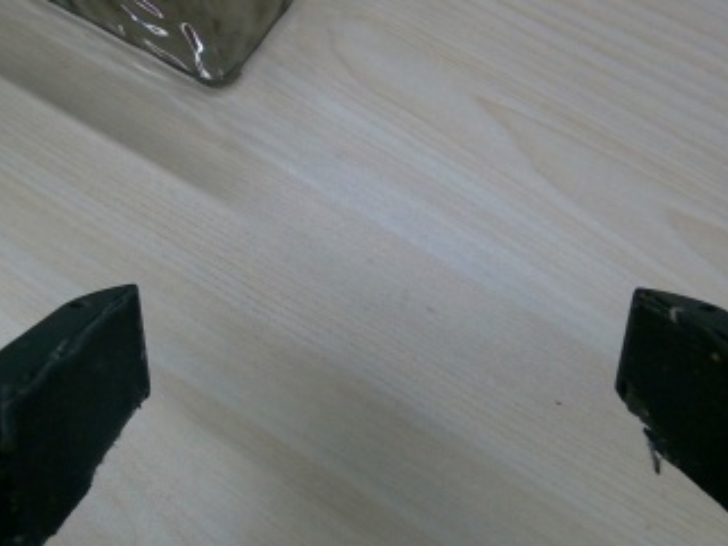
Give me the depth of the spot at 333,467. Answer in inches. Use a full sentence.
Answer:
Relative to the camera, the spot at 333,467 sits at a depth of 6.2 in.
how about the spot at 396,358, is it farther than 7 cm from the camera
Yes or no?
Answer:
yes
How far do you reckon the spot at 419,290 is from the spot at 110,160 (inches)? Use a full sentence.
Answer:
In the real scene, the spot at 419,290 and the spot at 110,160 are separated by 4.8 in, point to point.
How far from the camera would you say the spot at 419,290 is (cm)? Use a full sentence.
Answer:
Looking through the camera, the spot at 419,290 is about 17.7 cm away.
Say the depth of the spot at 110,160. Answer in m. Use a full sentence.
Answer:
The depth of the spot at 110,160 is 0.176 m.
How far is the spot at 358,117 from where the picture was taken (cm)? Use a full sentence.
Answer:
From where the picture was taken, the spot at 358,117 is about 19.4 cm away.
